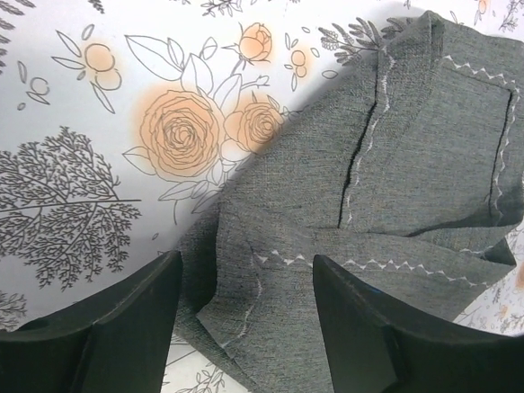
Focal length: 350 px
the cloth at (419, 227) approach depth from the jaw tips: 8.3 centimetres
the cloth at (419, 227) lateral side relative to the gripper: Right
